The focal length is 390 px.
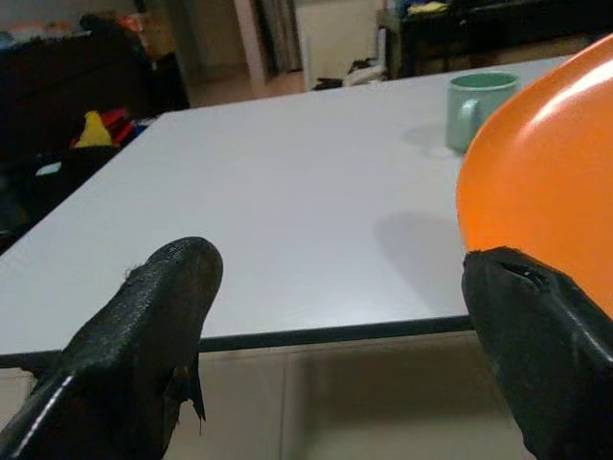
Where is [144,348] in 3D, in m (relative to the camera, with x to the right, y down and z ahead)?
(-0.026, 0.018, 0.063)

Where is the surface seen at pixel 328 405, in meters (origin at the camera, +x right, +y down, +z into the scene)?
(0.043, 0.394, 0.903)

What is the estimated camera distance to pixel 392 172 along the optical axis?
0.477 meters

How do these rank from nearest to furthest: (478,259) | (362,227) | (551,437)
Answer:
(551,437) → (478,259) → (362,227)

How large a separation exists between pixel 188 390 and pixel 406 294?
247 mm

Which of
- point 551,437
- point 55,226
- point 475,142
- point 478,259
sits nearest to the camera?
point 551,437

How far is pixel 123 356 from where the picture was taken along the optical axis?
5.9 cm

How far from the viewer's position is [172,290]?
74 mm

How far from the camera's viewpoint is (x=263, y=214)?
438mm

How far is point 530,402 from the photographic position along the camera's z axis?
73mm

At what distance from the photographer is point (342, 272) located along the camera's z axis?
0.337 metres

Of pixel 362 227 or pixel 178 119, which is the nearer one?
pixel 362 227

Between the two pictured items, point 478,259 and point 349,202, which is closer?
point 478,259

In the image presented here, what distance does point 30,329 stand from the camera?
342 mm

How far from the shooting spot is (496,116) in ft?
0.832

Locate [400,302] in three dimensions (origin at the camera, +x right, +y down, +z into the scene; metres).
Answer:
(0.069, 0.052, 0.299)

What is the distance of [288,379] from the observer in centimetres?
96.7

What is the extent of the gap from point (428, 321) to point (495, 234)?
82 millimetres

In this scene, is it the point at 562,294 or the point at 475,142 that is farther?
the point at 475,142

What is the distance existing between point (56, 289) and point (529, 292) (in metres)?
0.425

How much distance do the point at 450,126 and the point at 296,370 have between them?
28.42 inches

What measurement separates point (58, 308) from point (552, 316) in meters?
0.402

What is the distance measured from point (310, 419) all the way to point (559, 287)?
909 millimetres
